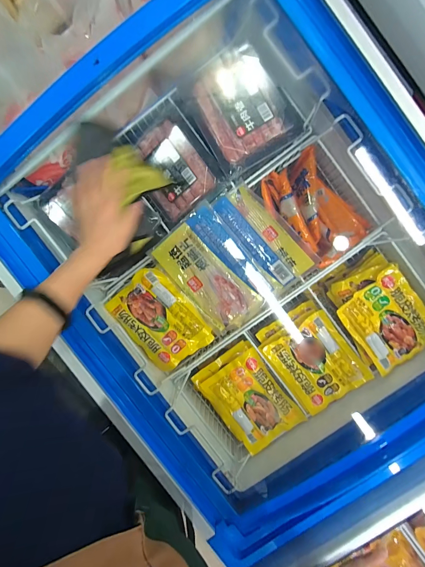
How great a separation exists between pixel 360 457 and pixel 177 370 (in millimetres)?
427

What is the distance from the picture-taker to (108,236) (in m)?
0.486

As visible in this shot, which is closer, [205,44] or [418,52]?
[418,52]

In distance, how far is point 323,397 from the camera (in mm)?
677

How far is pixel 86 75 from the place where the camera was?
0.484 meters

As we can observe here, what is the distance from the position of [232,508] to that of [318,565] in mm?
185

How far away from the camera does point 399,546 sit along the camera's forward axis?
728 millimetres

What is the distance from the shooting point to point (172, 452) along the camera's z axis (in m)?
0.586

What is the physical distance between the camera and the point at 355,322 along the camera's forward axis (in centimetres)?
62.9

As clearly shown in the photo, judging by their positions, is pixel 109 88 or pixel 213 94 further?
pixel 213 94

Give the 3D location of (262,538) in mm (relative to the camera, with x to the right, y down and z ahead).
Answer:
(102, 521, 560)

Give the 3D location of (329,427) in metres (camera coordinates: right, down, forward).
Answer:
(0.297, 0.366, 0.698)

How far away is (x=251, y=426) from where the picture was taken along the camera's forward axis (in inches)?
27.27

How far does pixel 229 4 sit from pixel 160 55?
16.4cm

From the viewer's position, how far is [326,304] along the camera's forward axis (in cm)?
76.0

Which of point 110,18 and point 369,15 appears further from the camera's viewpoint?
point 110,18

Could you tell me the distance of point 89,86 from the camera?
0.498 metres

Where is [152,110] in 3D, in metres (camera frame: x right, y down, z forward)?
(-0.145, -0.413, 0.658)

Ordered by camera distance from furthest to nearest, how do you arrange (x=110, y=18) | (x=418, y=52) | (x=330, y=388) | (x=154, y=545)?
1. (x=330, y=388)
2. (x=110, y=18)
3. (x=418, y=52)
4. (x=154, y=545)

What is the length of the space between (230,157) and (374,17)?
0.334m

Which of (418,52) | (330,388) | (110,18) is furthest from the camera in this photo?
(330,388)

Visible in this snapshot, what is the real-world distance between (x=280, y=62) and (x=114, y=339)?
0.666 meters

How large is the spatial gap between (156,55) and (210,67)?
0.117 m
